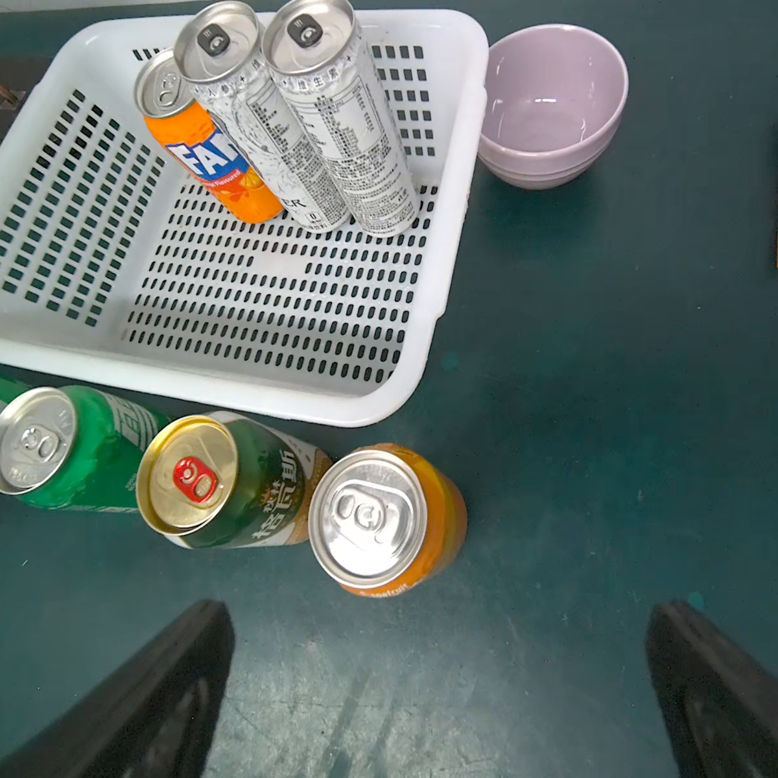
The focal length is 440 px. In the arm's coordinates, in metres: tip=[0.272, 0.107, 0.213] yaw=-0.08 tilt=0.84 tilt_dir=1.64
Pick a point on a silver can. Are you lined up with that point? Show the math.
Silver can: pixel (316, 52)
Going straight down, the gripper lands at: (483, 585)
Gap right in the image ≈ -0.074 m
Gap up in the image ≈ 0.253 m
Image right, in the arm's axes = (cos(yaw), sin(yaw)) = (cos(-0.08), sin(-0.08)) = (0.997, -0.080)
Image up, in the arm's axes = (-sin(yaw), cos(yaw)) = (0.080, 0.997)
Move = gap right · image right + gap up · image up = -0.074 · (0.997, -0.080) + 0.253 · (0.080, 0.997) = (-0.054, 0.258) m
New position = tip + move = (0.272, 0.107) + (-0.054, 0.258) = (0.218, 0.365) m
Length of the move = √((-0.054)² + 0.258²) = 0.264 m
Lined up (within 0.02 m)? 0.264 ≥ 0.02, so no
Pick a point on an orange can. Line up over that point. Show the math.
Orange can: pixel (194, 141)
Going straight down, the gripper lands at: (483, 585)
Gap right in the image ≈ -0.185 m
Gap up in the image ≈ 0.263 m
Image right, in the arm's axes = (cos(yaw), sin(yaw)) = (cos(-0.08), sin(-0.08)) = (0.997, -0.080)
Image up, in the arm's axes = (-sin(yaw), cos(yaw)) = (0.080, 0.997)
Move = gap right · image right + gap up · image up = -0.185 · (0.997, -0.080) + 0.263 · (0.080, 0.997) = (-0.163, 0.277) m
New position = tip + move = (0.272, 0.107) + (-0.163, 0.277) = (0.109, 0.384) m
Length of the move = √((-0.163)² + 0.277²) = 0.321 m
Lined up to begin with (within 0.02 m)? 0.321 ≥ 0.02, so no
